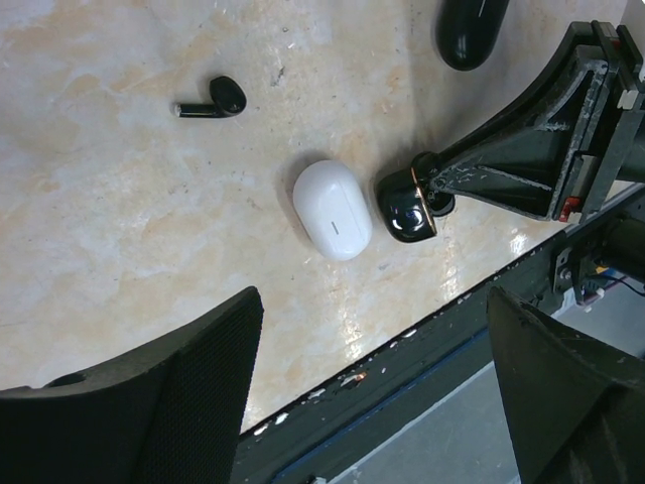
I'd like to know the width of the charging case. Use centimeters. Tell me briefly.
The charging case: about 3.8 cm.

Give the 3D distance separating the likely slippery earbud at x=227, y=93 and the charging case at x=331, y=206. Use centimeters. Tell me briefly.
I get 7.9 cm.

